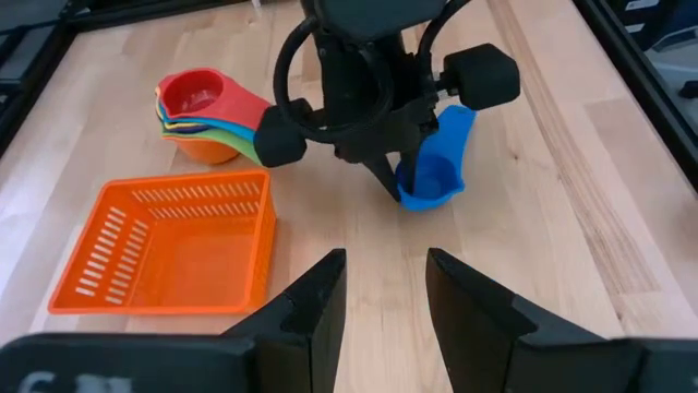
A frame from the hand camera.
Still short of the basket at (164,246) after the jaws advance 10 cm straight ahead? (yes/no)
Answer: yes
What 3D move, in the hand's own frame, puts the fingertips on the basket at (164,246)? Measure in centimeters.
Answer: 18.6 cm to the left, then 9.6 cm down, then 19.5 cm forward
